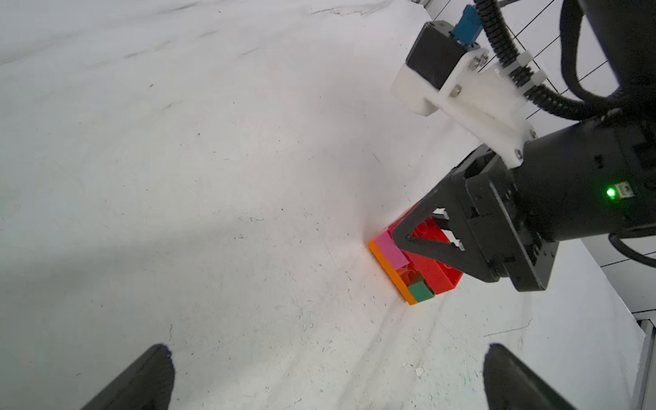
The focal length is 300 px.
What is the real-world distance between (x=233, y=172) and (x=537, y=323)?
14.66 inches

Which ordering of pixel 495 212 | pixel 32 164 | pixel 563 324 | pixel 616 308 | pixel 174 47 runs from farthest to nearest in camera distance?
pixel 616 308
pixel 563 324
pixel 174 47
pixel 32 164
pixel 495 212

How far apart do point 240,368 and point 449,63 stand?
0.210 meters

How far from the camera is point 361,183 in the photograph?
0.314 meters

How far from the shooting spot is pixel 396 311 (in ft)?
0.885

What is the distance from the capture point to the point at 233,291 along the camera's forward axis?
0.683 ft

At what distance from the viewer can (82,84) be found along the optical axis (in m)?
0.213

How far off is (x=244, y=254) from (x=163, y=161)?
86mm

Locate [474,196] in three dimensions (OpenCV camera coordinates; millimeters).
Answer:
(77, -5, 161)

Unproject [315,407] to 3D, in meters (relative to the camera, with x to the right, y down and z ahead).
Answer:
(-0.008, 0.122, 0.205)

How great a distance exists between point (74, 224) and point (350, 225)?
20.0 centimetres

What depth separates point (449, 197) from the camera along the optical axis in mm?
184

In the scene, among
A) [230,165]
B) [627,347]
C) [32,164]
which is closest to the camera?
[32,164]

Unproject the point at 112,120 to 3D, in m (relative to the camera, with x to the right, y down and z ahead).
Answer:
(-0.153, -0.057, 0.213)

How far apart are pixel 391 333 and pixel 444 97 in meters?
0.178

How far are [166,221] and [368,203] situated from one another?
0.182 metres

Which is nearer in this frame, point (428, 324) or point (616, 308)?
point (428, 324)

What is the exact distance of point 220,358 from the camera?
0.621ft

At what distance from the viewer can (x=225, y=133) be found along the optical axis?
0.256 meters

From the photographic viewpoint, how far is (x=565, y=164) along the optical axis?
0.150 metres

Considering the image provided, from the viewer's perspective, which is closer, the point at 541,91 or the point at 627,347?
the point at 541,91

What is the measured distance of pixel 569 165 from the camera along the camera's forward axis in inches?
5.86

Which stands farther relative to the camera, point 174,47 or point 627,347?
point 627,347
